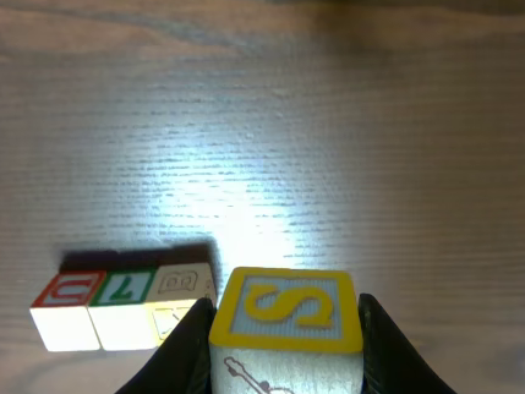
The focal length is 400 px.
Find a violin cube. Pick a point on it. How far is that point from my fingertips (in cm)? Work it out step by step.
Where the fingertips would meet: pixel (278, 331), depth ~ 9.5 cm
Violin cube: pixel (286, 328), depth ~ 8.0 cm
Forward = object depth - fingertip depth = 8.0 - 9.5 = -1.5 cm
Right of the fingertips ~ 0.2 cm
Down from the fingertips ~ -0.6 cm
Straight-line distance = sqrt(forward**2 + right**2 + down**2) = sqrt((-1.5)**2 + 0.2**2 + (-0.6)**2) = 1.6 cm
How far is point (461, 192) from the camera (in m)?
0.204
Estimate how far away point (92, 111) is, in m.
0.186
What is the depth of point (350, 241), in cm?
21.7
